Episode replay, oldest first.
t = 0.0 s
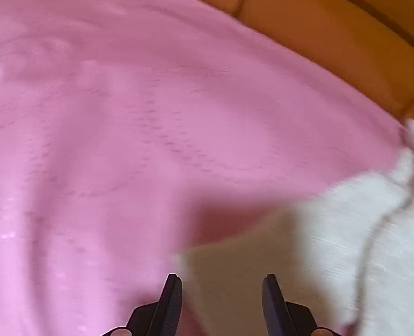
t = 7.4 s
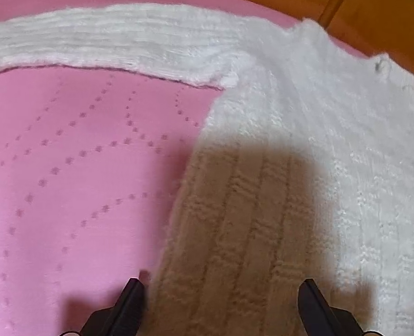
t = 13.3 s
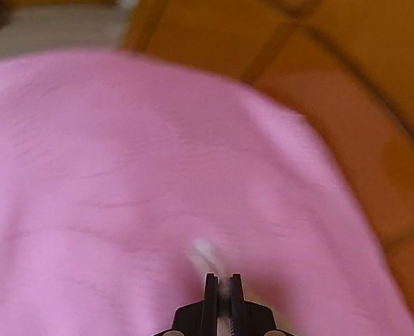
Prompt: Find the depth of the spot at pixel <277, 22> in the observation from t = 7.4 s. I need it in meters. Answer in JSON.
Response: {"value_m": 0.347}

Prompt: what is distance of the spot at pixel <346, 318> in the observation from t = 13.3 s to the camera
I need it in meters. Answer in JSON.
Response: {"value_m": 0.225}

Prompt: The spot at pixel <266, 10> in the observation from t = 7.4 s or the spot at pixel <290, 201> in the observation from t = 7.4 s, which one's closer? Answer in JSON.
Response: {"value": "spot at pixel <290, 201> in the observation from t = 7.4 s"}

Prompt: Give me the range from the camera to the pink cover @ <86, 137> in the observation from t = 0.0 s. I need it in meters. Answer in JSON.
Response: {"value_m": 0.185}

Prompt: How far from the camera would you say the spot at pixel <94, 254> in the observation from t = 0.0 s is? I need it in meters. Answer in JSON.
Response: {"value_m": 0.150}

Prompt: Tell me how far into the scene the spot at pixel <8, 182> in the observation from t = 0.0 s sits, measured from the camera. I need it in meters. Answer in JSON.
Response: {"value_m": 0.144}

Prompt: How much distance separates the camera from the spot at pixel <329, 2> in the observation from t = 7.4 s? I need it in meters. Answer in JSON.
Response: {"value_m": 0.371}

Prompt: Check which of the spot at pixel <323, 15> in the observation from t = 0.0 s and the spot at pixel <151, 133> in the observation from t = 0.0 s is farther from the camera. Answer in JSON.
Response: {"value": "spot at pixel <323, 15> in the observation from t = 0.0 s"}

